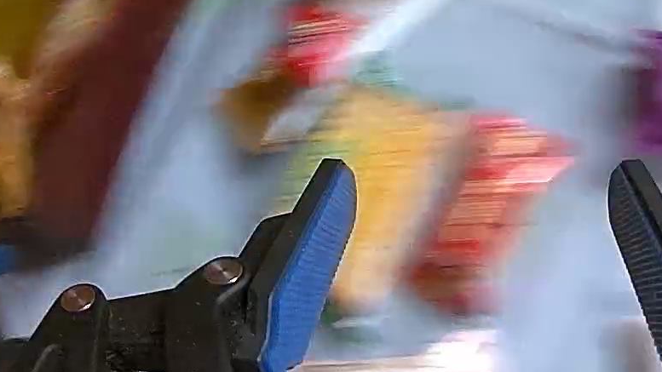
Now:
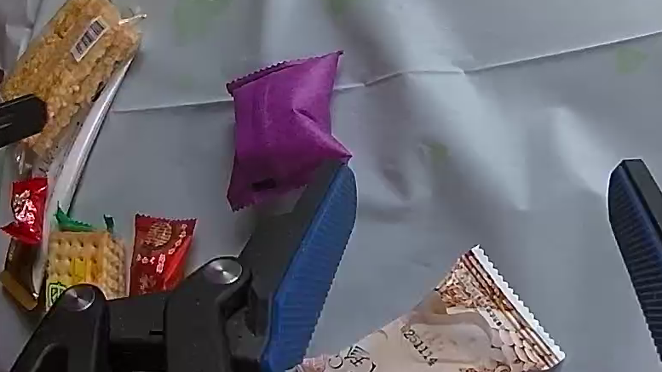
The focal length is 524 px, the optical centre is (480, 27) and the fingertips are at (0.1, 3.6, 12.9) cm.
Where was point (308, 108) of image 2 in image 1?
out of view
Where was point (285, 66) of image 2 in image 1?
out of view
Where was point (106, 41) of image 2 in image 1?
out of view
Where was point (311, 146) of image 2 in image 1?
out of view
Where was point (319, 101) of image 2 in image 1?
out of view
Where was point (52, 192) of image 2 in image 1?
[365, 39]
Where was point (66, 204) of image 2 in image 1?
[381, 58]
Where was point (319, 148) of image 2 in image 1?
out of view
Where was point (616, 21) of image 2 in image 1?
out of view
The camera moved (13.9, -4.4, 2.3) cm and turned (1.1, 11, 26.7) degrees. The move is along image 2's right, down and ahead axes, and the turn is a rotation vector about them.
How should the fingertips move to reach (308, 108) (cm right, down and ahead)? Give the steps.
In image 1: out of view, so can't triangulate
Estimated depth ~ 19.6 cm
Right of the camera ~ -6.7 cm
Down from the camera ~ 3.2 cm
Offset = (right, down, depth) - fingertips = (-6.7, 3.2, 19.6) - (0.1, 3.6, 12.9) = (-6.8, -0.4, 6.7) cm
Is that point where the fingertips would close? no
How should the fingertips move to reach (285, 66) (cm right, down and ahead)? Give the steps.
In image 1: out of view, so can't triangulate
Estimated depth ~ 21.6 cm
Right of the camera ~ -8.4 cm
Down from the camera ~ 1.7 cm
Offset = (right, down, depth) - fingertips = (-8.4, 1.7, 21.6) - (0.1, 3.6, 12.9) = (-8.5, -1.9, 8.7) cm
Is that point where the fingertips would close? no
